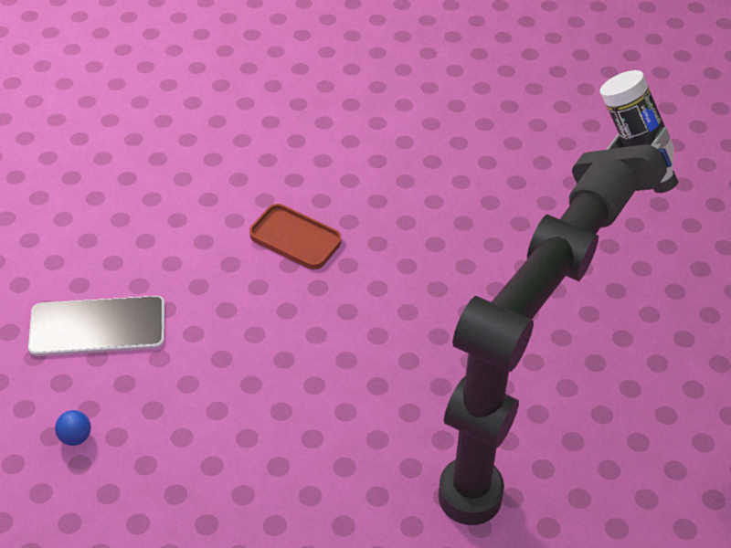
(1) what depth is the bottle at (637,117) at
Solution: 1.49 metres.
(2) depth of the tray at (295,236)
Solution: Maybe 1.71 metres.
(3) What is the true 3D distance from the bottle at (637,117) to the ball at (72,427)?
Solution: It's about 0.71 metres.
(4) nearer the camera? the spot at pixel (598,143) or the spot at pixel (603,181)
Solution: The closer one is the spot at pixel (603,181).
(5) Distance between the tray at (295,236) and the phone at (97,325) please
Solution: Straight line: 0.28 metres.
(6) Say the depth of the phone at (97,325).
Solution: Approximately 1.61 metres.
